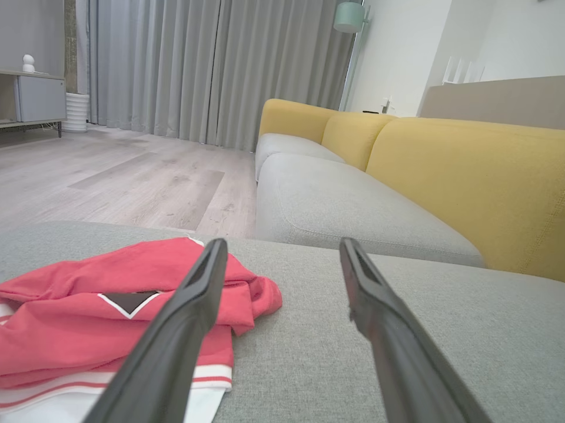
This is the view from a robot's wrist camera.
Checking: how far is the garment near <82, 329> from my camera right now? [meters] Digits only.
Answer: 0.19
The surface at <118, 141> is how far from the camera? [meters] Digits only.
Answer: 2.71
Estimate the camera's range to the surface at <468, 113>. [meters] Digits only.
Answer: 1.40
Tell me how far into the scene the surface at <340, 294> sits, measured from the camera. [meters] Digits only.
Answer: 0.33
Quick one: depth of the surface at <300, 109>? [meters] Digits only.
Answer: 2.78
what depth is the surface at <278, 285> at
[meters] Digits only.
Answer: 0.33
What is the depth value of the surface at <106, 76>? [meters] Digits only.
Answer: 3.27
